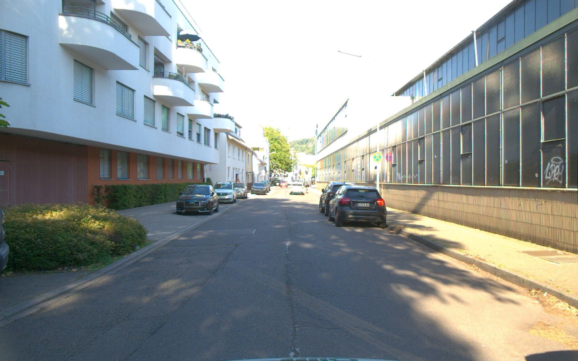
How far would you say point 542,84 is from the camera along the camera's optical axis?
1096cm

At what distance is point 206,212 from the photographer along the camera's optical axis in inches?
981

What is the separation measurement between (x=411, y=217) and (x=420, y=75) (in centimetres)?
2342

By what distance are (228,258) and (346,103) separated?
36.7 metres

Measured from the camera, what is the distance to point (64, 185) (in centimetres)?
2126

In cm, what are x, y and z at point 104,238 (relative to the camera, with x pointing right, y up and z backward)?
(-398, -123, -1021)

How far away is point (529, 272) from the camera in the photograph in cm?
786

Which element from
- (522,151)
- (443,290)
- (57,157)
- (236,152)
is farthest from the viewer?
(236,152)

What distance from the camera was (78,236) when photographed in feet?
31.4

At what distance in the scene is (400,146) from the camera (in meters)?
24.3

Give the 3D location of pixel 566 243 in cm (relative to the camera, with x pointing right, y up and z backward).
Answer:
(558, -129, -993)

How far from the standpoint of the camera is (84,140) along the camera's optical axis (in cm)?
2113

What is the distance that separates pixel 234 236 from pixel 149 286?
20.7 ft

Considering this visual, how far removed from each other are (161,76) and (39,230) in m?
25.4

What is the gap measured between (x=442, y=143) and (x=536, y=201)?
7.08m

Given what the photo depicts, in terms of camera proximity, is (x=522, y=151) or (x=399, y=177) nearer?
(x=522, y=151)

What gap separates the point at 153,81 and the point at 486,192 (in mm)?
20945

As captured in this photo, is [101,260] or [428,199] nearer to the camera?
[101,260]

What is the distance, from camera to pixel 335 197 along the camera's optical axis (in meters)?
19.1

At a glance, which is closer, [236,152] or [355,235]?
[355,235]

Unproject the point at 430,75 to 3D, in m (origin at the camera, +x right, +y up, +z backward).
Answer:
(10.71, 7.65, -38.14)

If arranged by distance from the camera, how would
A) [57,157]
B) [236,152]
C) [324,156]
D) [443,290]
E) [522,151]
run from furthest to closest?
[324,156] → [236,152] → [57,157] → [522,151] → [443,290]

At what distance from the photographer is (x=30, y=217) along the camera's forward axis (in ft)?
30.8
